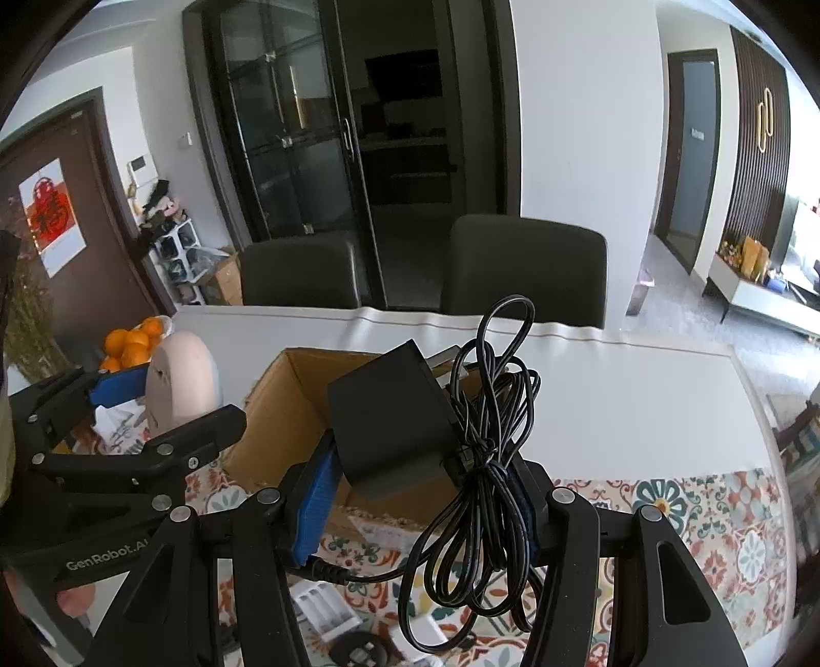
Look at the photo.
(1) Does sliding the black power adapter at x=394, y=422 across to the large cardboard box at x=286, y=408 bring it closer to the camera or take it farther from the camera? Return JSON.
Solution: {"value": "farther"}
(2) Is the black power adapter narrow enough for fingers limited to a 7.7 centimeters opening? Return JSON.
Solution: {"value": true}
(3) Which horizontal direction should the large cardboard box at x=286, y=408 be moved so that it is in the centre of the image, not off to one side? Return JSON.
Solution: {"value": "right"}
